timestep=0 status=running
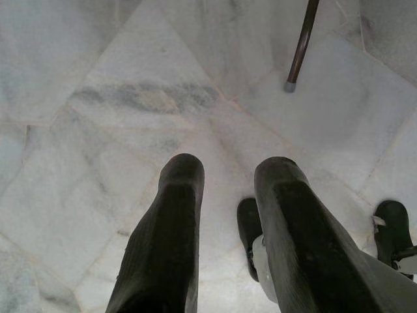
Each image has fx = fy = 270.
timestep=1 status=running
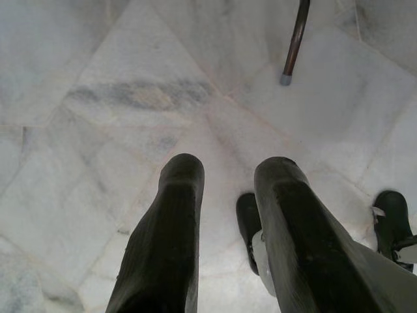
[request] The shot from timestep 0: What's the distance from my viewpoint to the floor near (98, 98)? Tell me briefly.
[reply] Approximately 66.7 centimetres.
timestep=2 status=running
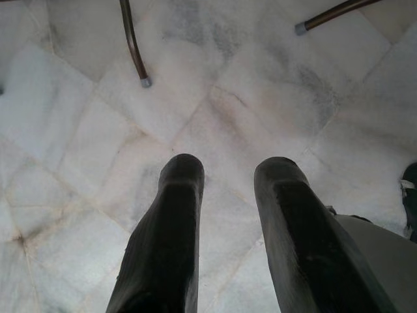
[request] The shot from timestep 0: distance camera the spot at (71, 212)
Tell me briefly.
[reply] The camera is 66.1 centimetres from the spot at (71, 212).
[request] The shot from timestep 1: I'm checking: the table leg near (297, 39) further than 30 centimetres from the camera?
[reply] Yep.
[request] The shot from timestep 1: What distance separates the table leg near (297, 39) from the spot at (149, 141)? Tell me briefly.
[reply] About 40.4 centimetres apart.
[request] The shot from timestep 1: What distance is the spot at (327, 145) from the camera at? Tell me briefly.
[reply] Roughly 61.5 centimetres.
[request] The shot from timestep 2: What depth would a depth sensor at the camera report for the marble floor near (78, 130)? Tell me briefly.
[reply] I'd say 70.0 centimetres.
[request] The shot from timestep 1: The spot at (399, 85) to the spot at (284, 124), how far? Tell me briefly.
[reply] ~28.1 centimetres
